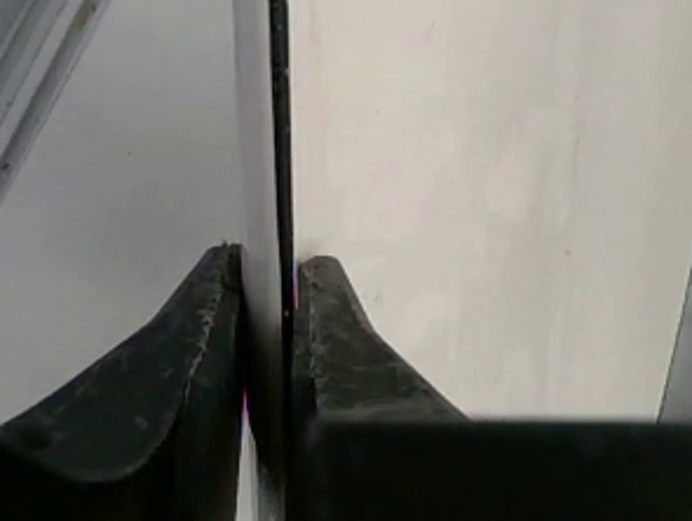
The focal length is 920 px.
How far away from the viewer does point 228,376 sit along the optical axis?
0.327ft

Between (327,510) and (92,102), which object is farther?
(92,102)

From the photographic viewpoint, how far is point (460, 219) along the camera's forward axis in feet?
0.752

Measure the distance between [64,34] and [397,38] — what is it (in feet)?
1.269

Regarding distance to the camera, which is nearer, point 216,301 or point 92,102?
point 216,301

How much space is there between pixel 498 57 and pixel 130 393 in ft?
0.511

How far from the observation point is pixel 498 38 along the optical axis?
0.217 m

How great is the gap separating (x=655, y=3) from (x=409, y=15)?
71 mm

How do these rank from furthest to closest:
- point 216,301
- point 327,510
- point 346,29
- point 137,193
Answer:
point 137,193, point 346,29, point 216,301, point 327,510

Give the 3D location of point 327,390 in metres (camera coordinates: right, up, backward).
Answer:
(-0.002, -0.012, -0.088)

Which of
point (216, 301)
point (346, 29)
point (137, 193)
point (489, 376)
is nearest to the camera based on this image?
point (216, 301)

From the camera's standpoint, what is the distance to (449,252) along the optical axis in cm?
23.0

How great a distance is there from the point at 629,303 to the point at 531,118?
6.0 cm

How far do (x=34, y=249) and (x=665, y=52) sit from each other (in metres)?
0.369

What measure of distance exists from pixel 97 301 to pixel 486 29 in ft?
1.115

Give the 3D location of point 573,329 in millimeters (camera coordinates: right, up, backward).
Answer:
(60, -18, -249)

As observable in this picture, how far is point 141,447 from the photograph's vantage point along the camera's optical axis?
2.89 inches

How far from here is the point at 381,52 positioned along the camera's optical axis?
7.90 inches

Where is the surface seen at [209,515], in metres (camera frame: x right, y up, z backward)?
(-0.012, -0.022, -0.084)

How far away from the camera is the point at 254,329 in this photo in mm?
125

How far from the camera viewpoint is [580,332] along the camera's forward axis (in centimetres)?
25.0

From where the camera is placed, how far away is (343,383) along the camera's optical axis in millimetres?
91
